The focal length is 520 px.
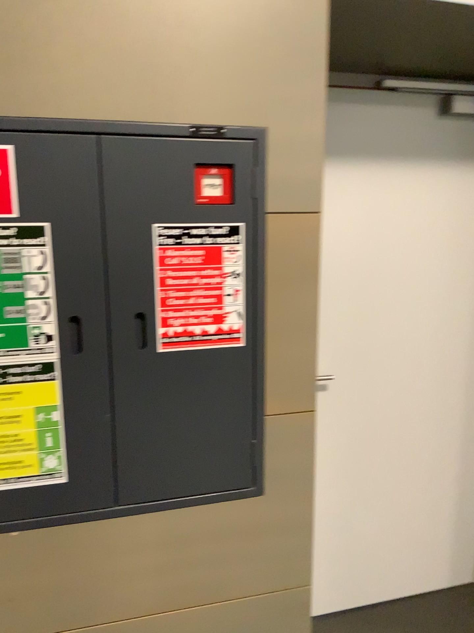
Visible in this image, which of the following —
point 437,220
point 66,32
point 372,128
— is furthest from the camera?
point 437,220

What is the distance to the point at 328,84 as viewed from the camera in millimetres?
1712

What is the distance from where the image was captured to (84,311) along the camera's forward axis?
1.17 meters

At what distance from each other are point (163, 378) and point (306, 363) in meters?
0.35

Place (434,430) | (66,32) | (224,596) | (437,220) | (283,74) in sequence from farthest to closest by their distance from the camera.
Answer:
(434,430) > (437,220) > (224,596) > (283,74) > (66,32)

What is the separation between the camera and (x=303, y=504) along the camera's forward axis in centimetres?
138

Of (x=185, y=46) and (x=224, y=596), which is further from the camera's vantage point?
(x=224, y=596)

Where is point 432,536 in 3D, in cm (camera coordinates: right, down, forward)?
(81, 94, 217)

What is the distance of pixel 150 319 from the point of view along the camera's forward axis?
3.95 ft

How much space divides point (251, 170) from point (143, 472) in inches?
30.0

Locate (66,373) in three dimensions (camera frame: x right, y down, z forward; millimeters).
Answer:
(-382, 144, 1185)

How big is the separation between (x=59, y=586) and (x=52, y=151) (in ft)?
3.34

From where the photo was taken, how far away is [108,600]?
131 centimetres

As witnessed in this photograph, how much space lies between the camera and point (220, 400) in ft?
4.23

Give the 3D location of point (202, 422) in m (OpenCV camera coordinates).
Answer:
(-0.08, 0.28, 1.29)

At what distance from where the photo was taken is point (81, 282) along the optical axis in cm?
116

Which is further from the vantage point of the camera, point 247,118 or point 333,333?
point 333,333

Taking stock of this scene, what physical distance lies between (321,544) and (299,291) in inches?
48.9

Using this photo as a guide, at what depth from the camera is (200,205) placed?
3.90 ft

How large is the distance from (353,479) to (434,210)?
106 centimetres

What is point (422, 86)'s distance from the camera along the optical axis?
1792 millimetres

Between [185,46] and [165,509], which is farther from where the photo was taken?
[165,509]

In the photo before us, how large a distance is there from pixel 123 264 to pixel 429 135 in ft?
4.18
